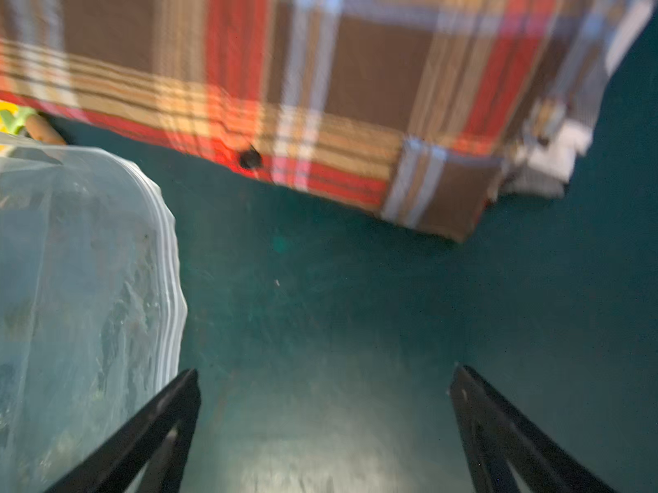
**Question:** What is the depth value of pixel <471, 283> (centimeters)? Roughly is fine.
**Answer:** about 17 centimeters

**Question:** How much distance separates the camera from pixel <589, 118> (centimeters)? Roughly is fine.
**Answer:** about 15 centimeters

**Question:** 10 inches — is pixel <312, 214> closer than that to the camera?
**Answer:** yes

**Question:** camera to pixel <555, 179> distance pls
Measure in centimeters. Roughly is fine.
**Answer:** about 16 centimeters

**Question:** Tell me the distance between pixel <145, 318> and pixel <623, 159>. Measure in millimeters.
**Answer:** about 349 millimeters

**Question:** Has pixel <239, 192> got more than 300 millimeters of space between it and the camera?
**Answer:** no

